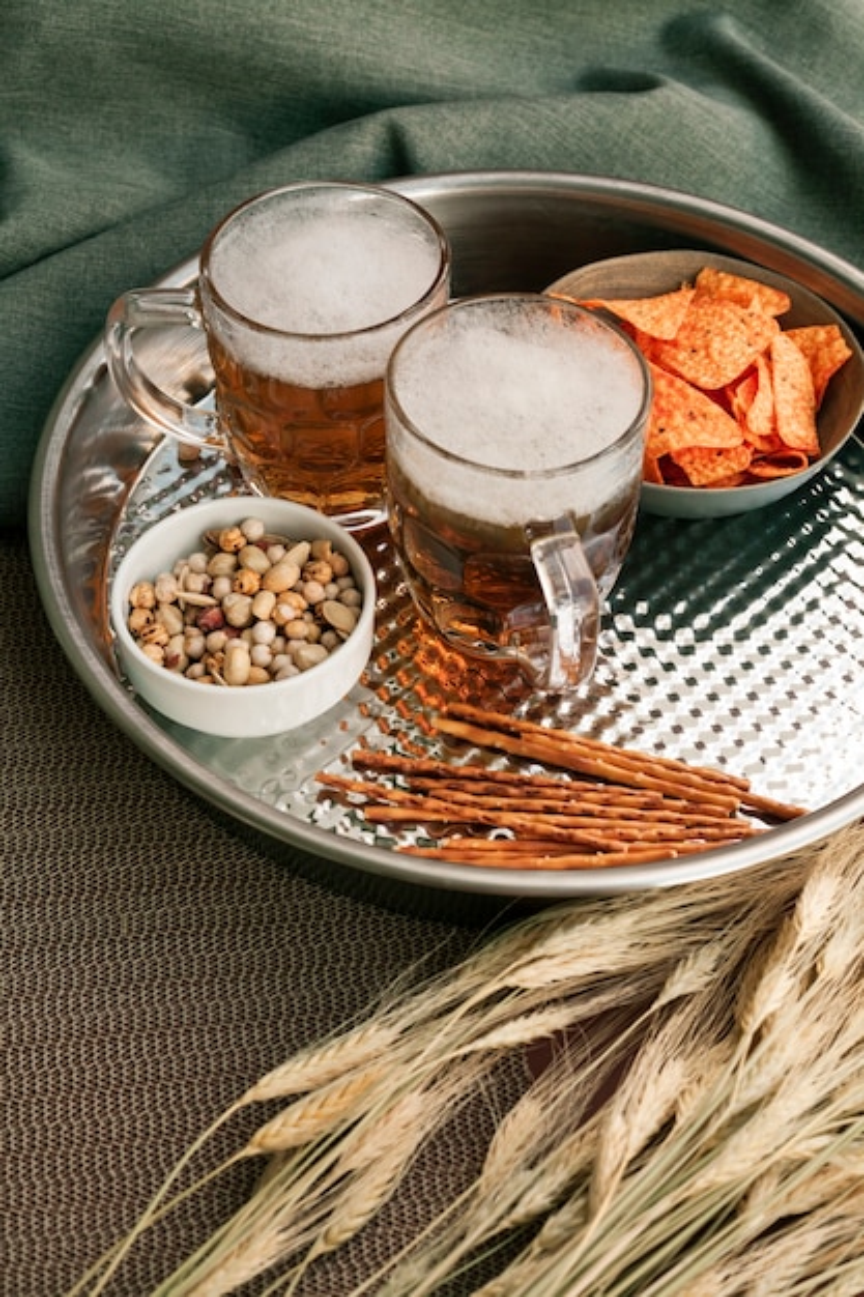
Can you tell how far the white ceramic bowl at (245,699) is from the camera?
(a) 0.810 m
(b) 1.670 m
(c) 0.393 m
a
I'd like to know the distance between the glass beer mug with handle at (514,477) and the white ceramic bowl at (245,699).
(a) 0.246 m
(b) 0.120 m
b
Camera-to-pretzel stick at (589,806) range?
(a) 0.818 m
(b) 1.619 m
a
